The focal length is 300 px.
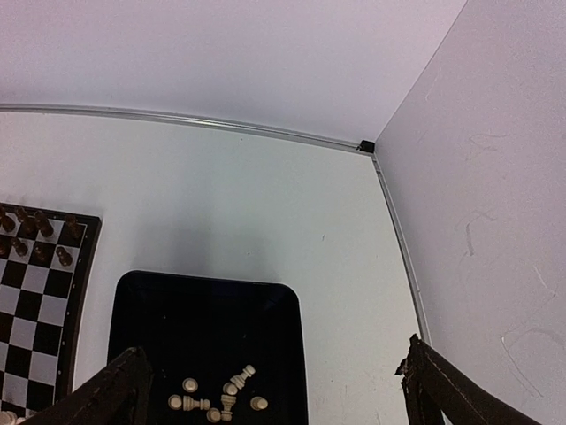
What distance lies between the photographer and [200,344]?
0.982 feet

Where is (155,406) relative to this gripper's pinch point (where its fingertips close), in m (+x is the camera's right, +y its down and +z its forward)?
(-0.121, 0.143, 0.153)

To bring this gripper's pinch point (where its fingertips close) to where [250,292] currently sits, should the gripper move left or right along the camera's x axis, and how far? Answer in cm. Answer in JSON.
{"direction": "left", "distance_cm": 2.7}

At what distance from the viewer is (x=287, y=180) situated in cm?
47.7

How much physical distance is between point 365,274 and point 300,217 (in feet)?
0.412

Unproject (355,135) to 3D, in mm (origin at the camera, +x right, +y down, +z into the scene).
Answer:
(164, -161, 602)

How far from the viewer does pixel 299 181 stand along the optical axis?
48.0 cm

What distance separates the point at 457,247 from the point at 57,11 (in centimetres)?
70.5

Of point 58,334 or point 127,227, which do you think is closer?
point 58,334

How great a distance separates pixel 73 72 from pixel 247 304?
1.576 feet

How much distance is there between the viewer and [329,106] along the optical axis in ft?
1.767

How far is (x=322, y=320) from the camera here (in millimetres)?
359

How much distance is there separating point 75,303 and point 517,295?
1.651 feet

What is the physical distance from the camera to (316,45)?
1.426 ft

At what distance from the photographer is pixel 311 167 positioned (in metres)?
0.510

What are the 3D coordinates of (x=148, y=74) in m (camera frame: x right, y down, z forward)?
(-0.217, -0.232, 0.447)

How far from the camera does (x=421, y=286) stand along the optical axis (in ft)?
1.436

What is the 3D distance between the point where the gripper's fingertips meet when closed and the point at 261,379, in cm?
23.8

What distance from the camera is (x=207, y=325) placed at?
1.031 feet

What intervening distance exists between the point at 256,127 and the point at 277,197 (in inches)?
6.86

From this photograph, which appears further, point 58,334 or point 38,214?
point 38,214

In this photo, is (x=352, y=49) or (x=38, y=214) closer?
(x=38, y=214)

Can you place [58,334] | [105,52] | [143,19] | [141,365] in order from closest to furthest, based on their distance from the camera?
1. [141,365]
2. [58,334]
3. [143,19]
4. [105,52]

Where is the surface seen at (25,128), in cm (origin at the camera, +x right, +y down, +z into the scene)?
(-43.2, -14.4, 38.5)

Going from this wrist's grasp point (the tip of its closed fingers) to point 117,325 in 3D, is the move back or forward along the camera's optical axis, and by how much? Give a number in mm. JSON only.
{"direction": "forward", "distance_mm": 154}

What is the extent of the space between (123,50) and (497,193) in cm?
59.0

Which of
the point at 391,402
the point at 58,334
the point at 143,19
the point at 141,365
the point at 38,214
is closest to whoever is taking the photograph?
the point at 141,365
